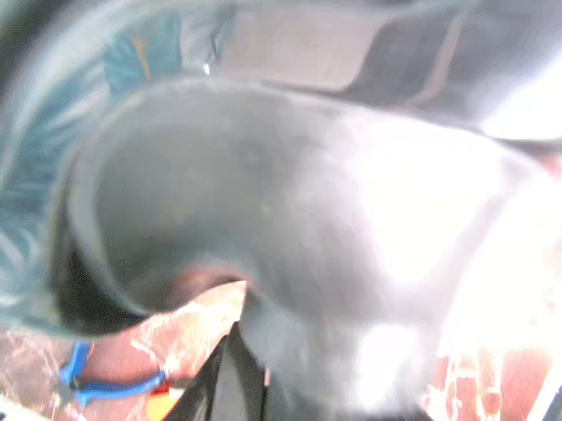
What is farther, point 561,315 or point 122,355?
point 122,355

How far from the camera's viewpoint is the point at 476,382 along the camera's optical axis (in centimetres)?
26.1

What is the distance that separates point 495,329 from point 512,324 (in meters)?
0.02

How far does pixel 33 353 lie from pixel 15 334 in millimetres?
34

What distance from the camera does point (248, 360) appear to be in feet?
0.25

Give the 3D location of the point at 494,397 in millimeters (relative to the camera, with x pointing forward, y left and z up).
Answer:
(259, -248, -203)

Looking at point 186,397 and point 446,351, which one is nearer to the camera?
point 186,397

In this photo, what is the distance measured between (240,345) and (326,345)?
3.0 cm

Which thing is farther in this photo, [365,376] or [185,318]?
[185,318]

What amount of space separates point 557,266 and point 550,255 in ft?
0.04

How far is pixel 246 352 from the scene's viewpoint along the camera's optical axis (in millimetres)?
77

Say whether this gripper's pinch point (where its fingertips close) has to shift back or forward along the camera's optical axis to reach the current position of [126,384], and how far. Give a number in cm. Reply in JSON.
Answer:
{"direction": "forward", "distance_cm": 22.1}

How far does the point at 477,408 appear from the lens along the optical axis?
0.26m

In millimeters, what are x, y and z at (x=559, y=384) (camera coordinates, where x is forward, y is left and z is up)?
(249, -316, -185)

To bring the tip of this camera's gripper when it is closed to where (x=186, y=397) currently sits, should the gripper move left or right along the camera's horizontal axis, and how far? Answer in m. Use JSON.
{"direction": "left", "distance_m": 0.030}

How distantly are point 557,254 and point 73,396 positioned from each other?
59.8 centimetres

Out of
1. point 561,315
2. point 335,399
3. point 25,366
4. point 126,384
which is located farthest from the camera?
point 25,366

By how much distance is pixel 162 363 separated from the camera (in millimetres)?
313

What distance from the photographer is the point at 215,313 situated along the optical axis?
0.30m

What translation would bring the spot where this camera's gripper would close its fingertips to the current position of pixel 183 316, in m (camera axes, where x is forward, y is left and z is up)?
(0.209, 0.127, -0.075)

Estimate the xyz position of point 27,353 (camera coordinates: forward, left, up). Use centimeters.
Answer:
(34.1, 34.4, -18.2)

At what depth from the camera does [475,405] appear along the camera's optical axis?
0.26 m

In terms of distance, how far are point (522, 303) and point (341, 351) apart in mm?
319

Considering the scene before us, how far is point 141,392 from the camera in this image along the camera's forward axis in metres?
0.31

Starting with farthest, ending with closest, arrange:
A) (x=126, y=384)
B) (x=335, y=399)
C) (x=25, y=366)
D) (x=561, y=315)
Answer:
1. (x=25, y=366)
2. (x=126, y=384)
3. (x=561, y=315)
4. (x=335, y=399)

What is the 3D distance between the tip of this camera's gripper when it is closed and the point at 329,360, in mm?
36

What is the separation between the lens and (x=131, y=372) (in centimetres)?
32.0
